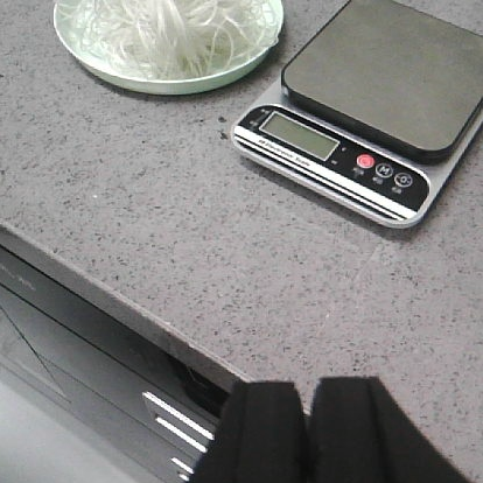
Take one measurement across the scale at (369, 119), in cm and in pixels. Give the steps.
Actual span ≈ 14.1 cm
Edges: (298, 54), (461, 154)
Apparent span = √((461 − 298)² + (154 − 54)²) = 191 px
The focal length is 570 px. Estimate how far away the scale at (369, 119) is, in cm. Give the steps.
Distance from the camera = focal length × actual span ÷ apparent span = 570 × 14.1 ÷ 191 = 42.1 cm
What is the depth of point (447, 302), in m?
0.36
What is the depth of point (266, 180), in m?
0.41
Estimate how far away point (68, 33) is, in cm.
45.3
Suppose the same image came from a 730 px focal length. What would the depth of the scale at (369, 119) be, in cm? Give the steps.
Distance from the camera = focal length × actual span ÷ apparent span = 730 × 14.1 ÷ 191 = 53.9 cm
